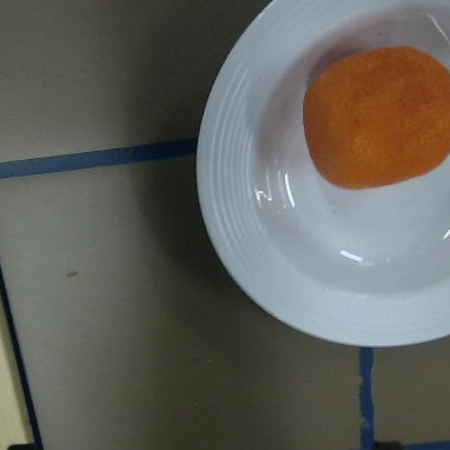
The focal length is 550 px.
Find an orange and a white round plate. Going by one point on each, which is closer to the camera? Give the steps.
Orange: pixel (382, 114), depth ~ 25.4 cm
White round plate: pixel (408, 262), depth ~ 33.7 cm
Depths: 25.4 < 33.7
Answer: orange
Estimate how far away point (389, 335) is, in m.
0.335
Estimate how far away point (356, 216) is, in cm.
33.6
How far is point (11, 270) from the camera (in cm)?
35.6
